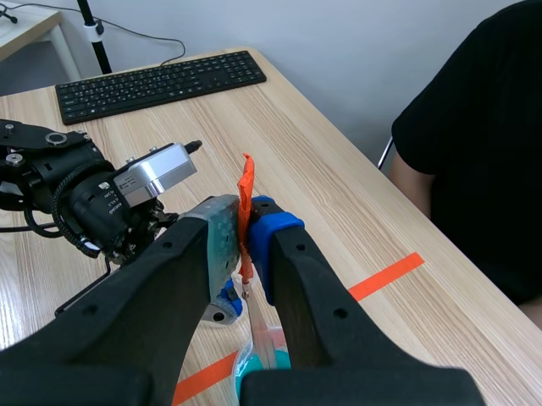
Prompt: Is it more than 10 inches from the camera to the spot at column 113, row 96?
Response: Yes.

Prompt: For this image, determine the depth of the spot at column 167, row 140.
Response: Depth: 61.3 centimeters.

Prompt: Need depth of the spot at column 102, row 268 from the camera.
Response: Somewhere near 44.9 centimeters.

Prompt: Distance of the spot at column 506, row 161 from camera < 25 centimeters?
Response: No.

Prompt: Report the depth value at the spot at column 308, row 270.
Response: 8.0 centimeters from the camera.

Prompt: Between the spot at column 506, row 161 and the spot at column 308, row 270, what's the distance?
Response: I get 51.3 centimeters.

